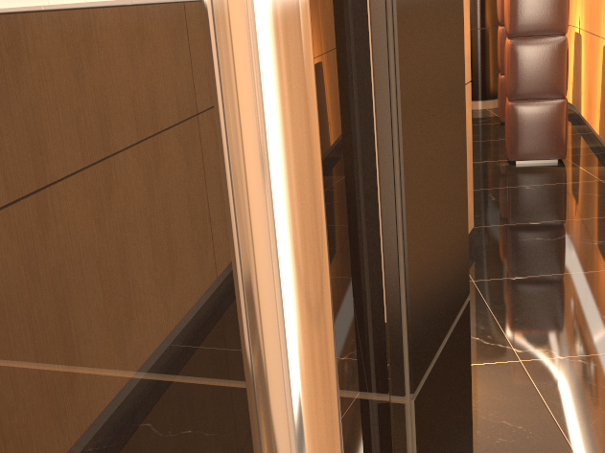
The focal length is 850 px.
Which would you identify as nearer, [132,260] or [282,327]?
[282,327]

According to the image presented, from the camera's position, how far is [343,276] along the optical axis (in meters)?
0.74

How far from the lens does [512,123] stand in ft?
22.5

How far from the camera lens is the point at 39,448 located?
0.74ft

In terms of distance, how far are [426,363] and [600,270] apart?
11.2 ft

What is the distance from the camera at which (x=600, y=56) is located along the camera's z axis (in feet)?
23.7

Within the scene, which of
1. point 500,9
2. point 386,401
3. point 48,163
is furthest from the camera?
point 500,9

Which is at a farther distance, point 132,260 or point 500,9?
point 500,9

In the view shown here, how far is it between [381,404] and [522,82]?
615 cm

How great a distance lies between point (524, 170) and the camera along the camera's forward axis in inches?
264

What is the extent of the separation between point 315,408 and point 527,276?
4.25m

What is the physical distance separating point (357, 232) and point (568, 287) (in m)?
3.50

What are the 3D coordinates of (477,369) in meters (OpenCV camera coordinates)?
(0.69, 0.56, 3.29)

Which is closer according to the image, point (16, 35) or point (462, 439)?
point (16, 35)

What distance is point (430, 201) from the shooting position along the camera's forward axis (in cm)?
116

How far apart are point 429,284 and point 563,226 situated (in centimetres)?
420

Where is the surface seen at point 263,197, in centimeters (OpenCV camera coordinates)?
(-1, -1, 20)

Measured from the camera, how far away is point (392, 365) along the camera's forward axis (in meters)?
1.09

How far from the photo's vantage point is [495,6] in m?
9.93

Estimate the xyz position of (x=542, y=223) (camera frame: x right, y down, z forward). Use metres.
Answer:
(1.49, -0.02, 5.21)

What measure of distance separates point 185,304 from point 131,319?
2.1 inches

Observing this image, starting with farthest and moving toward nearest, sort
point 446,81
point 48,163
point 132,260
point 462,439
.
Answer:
1. point 462,439
2. point 446,81
3. point 132,260
4. point 48,163

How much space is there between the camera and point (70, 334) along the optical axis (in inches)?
9.6
